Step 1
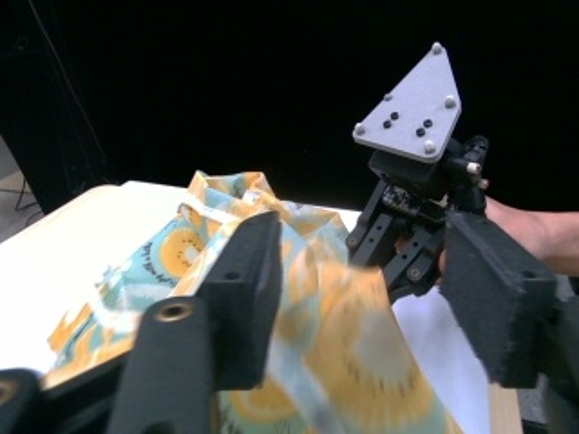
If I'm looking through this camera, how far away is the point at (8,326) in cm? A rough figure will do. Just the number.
38

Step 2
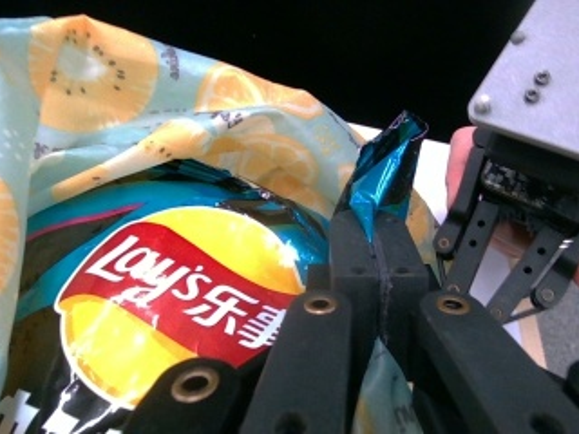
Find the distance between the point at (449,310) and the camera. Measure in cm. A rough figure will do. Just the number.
7

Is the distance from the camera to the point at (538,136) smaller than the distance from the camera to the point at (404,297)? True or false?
False

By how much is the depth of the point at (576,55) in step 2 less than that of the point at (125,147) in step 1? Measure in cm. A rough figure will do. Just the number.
139

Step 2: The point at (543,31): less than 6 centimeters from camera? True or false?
False

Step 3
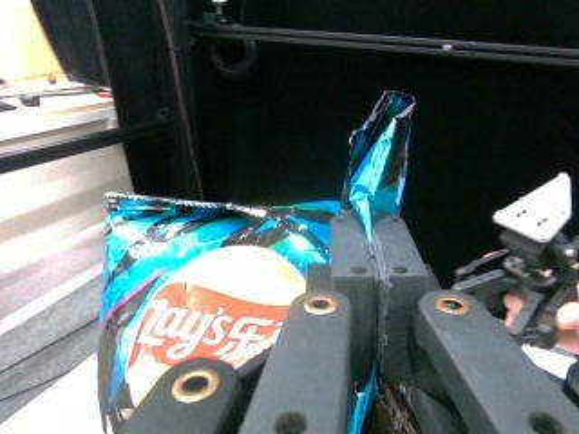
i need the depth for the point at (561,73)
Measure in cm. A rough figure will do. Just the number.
93

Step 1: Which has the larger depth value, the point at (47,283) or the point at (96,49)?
point at (96,49)

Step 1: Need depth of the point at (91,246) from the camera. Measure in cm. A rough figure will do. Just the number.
48

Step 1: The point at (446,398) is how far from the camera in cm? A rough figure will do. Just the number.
30

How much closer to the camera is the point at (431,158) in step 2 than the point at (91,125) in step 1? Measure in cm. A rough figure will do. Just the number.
103

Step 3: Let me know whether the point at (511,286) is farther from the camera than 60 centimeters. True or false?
False

